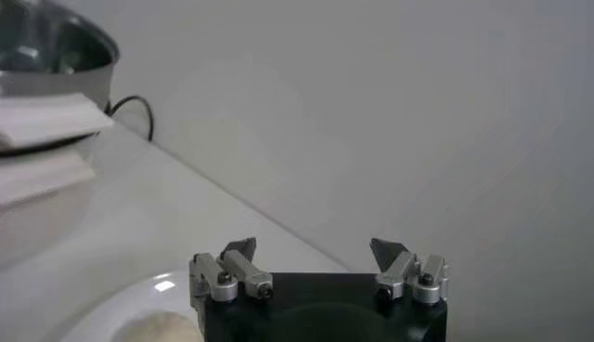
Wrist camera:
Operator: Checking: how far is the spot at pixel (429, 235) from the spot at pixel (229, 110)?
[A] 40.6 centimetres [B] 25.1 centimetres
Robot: [A] 40.6 centimetres
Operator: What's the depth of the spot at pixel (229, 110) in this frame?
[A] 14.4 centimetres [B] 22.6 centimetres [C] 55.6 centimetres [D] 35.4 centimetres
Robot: [C] 55.6 centimetres
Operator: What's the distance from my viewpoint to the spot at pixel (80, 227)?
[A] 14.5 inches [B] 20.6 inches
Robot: [A] 14.5 inches
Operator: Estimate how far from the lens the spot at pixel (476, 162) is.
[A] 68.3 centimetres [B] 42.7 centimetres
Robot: [B] 42.7 centimetres
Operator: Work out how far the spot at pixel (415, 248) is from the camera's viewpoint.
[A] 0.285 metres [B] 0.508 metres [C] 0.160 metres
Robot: [B] 0.508 metres
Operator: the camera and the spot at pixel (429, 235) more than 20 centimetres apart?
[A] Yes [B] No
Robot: [A] Yes
